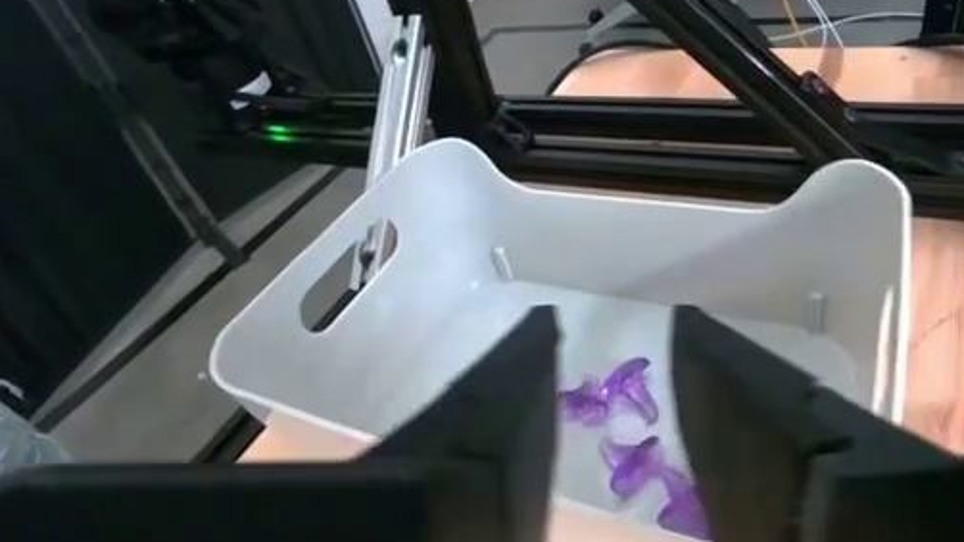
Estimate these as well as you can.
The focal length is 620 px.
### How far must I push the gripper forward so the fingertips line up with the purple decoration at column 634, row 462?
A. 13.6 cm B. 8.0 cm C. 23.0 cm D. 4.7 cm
B. 8.0 cm

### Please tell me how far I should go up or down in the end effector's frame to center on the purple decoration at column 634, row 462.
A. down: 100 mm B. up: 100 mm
A. down: 100 mm

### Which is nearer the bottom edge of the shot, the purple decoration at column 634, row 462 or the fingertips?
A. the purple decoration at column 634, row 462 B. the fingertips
A. the purple decoration at column 634, row 462

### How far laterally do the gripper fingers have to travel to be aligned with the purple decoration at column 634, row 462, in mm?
right: 15 mm

